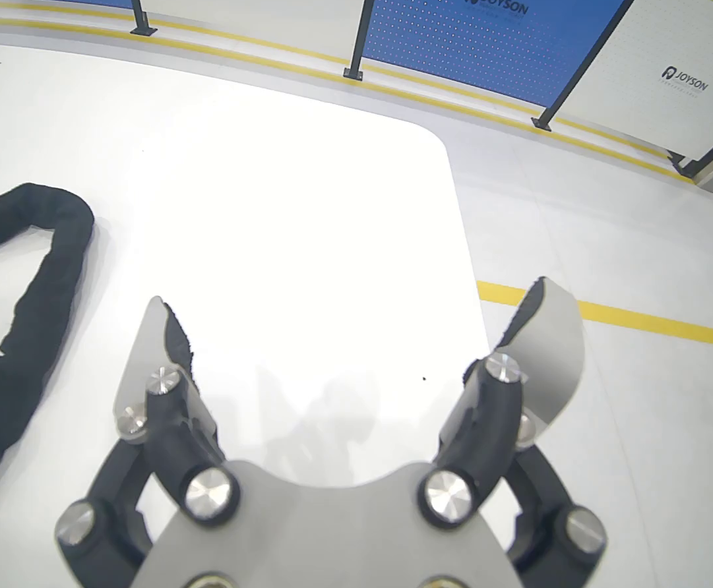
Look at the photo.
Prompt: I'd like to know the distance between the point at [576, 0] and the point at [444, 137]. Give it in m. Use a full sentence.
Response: Going straight from the point at [576, 0] to the point at [444, 137] covers 1.08 meters.

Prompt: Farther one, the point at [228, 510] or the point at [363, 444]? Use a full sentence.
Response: Of the pair the point at [228, 510] and the point at [363, 444], the one farther out is the point at [363, 444].

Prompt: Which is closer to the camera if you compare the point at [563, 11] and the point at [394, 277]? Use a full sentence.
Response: For the point at [563, 11] versus the point at [394, 277], closer to the camera is the point at [394, 277].

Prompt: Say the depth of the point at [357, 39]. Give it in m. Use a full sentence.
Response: From the lens, the point at [357, 39] is about 1.99 meters away.

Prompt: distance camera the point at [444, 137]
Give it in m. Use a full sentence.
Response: The point at [444, 137] has a depth from the camera of 1.95 meters.

